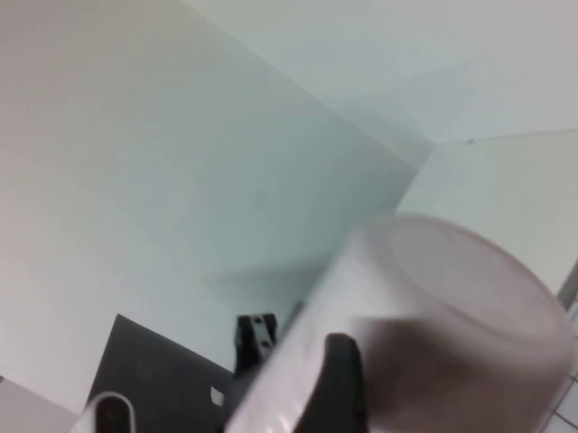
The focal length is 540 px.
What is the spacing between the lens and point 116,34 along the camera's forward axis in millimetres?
1025

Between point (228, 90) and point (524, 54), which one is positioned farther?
point (228, 90)

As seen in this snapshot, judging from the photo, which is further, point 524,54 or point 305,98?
point 305,98

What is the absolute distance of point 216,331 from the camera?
1190mm

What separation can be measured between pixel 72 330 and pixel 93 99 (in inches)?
18.37

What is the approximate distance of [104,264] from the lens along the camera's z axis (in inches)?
43.55

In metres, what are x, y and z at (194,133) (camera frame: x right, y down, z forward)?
(-0.175, -0.182, 1.097)

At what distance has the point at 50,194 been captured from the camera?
3.498ft

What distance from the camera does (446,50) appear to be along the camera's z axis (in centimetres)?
70.8

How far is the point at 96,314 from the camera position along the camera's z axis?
112.2 cm

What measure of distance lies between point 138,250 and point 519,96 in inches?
29.71

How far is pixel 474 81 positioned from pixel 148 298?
75.2 centimetres

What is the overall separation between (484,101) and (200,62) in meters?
0.549

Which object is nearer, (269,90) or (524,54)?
(524,54)

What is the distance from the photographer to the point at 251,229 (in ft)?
3.810

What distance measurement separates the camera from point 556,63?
611 millimetres

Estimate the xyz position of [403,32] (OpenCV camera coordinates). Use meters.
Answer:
(0.160, -0.251, 0.724)

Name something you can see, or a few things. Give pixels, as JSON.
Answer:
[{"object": "cup", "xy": [433, 316]}]
